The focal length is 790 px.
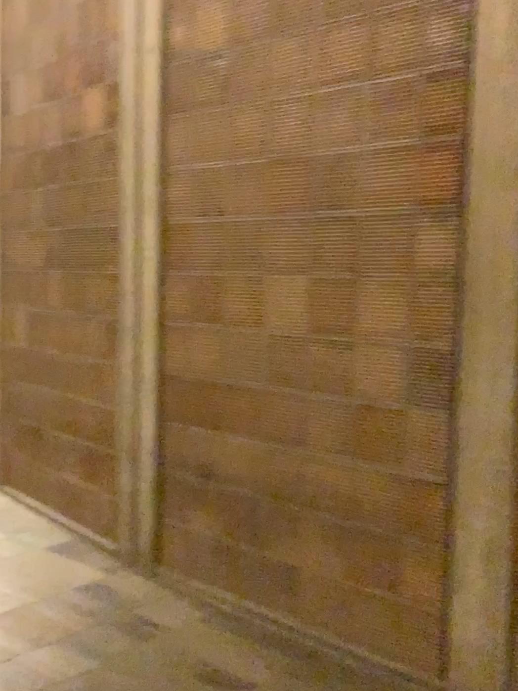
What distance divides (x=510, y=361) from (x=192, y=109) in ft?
6.48

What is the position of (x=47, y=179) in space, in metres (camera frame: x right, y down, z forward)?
(-1.33, -1.04, 5.02)

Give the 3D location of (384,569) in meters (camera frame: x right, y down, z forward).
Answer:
(0.50, 0.89, 3.13)

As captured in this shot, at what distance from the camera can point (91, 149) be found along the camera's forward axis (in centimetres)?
450

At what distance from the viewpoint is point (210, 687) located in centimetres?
297

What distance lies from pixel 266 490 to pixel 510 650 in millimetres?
1229

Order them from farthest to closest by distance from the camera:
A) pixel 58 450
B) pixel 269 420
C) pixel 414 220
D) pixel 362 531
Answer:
pixel 58 450 → pixel 269 420 → pixel 362 531 → pixel 414 220

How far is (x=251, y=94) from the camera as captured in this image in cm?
351

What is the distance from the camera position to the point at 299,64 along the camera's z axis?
3.32 meters

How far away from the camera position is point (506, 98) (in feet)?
8.77

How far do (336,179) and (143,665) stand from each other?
6.82 ft

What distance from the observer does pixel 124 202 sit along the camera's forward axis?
4119 mm

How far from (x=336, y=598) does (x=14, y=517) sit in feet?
8.15

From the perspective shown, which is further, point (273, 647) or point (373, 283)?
point (273, 647)

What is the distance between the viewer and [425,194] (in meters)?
2.93

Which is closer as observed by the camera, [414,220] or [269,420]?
[414,220]

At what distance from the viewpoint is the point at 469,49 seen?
277cm

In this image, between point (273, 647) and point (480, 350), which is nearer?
point (480, 350)

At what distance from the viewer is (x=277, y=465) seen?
350 cm

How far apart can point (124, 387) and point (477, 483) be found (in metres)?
2.05

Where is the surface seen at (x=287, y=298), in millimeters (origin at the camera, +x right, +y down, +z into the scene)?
(126, -203, 3405)

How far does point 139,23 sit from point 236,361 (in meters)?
1.81

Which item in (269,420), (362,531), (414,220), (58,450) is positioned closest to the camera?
(414,220)
